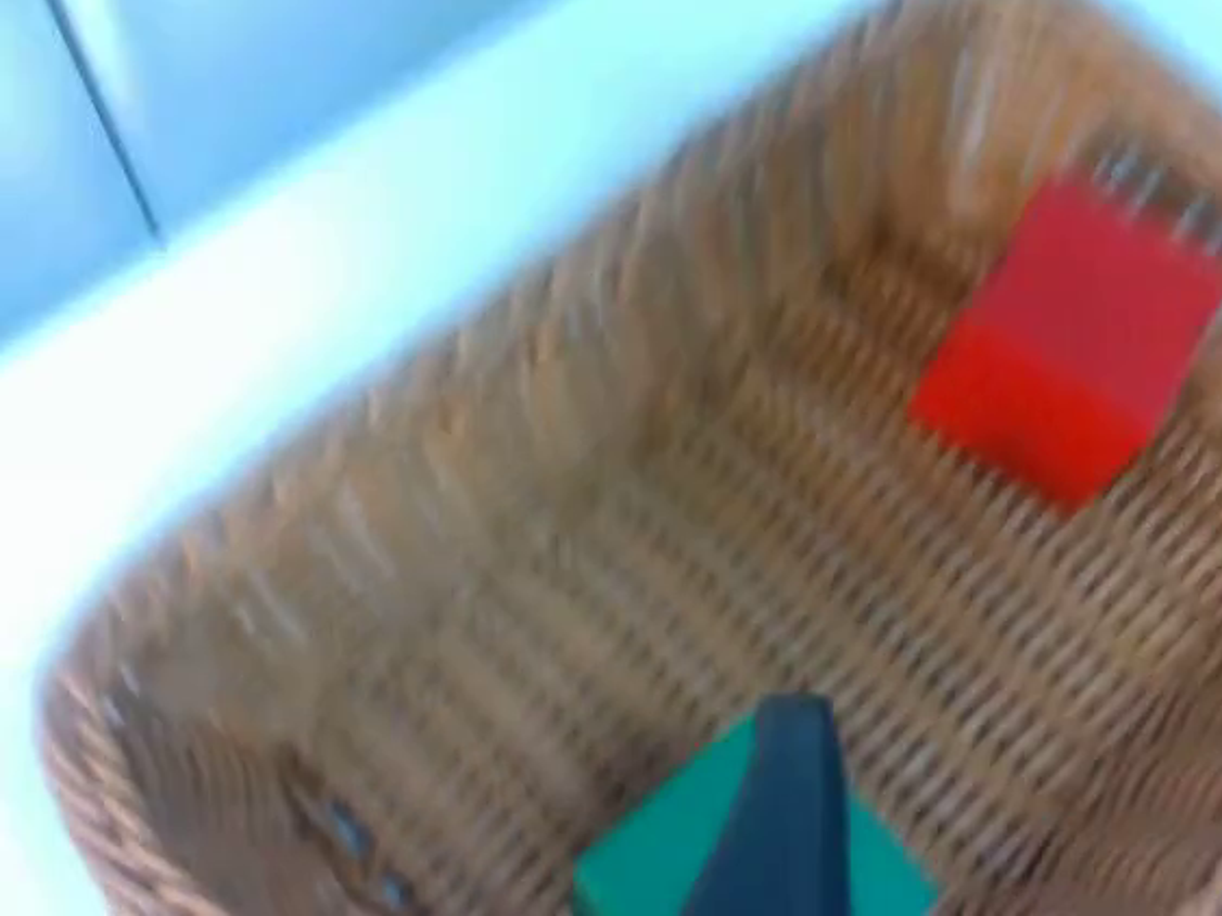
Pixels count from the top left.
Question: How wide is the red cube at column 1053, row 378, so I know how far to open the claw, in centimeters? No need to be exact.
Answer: 5

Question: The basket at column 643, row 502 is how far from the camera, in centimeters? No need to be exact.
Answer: 33

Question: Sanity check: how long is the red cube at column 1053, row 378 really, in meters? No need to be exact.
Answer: 0.07

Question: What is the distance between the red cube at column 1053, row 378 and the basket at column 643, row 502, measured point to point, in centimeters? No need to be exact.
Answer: 10

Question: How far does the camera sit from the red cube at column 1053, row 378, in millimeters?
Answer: 296

